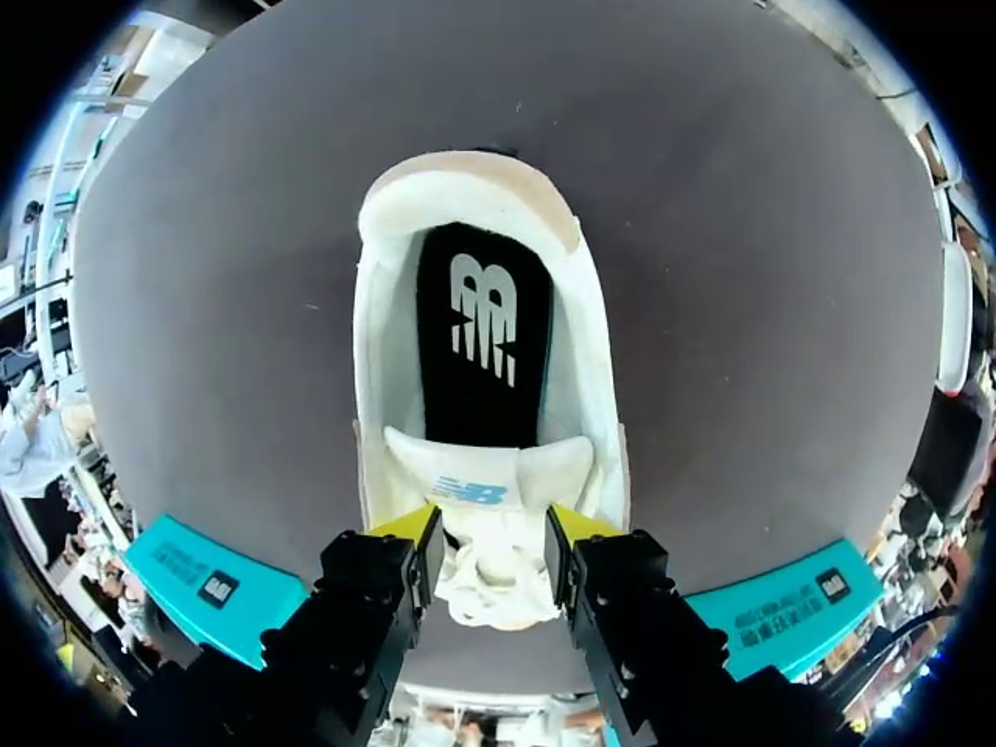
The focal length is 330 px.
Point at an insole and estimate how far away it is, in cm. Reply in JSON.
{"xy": [486, 288], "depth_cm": 13.6}
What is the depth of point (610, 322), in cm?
17.8
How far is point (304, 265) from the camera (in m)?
0.178
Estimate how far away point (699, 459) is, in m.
0.201
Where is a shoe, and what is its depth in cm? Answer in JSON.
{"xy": [438, 307], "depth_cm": 14.0}
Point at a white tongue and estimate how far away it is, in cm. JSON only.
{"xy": [438, 475], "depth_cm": 11.9}
